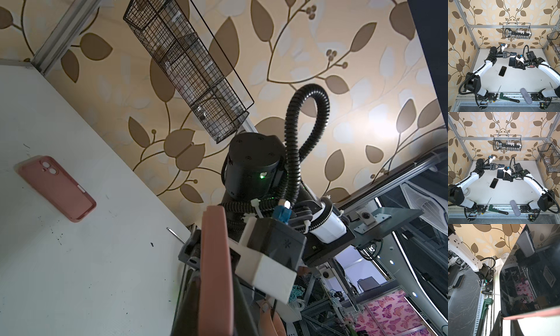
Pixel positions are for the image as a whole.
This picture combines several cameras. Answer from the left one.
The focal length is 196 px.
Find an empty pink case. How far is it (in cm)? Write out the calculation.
Pixel: (57, 187)
Endpoints: (45, 198), (68, 173)
Size in pixels = √((68 − 45)² + (198 − 173)²) = 34 px
Physical size ≈ 7.4 cm
Depth = focal length × physical size / size in pixels = 196 × 7.4 / 34 = 42.7 cm
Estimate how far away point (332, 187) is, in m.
0.757
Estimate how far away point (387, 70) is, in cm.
60.6
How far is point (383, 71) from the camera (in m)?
0.607
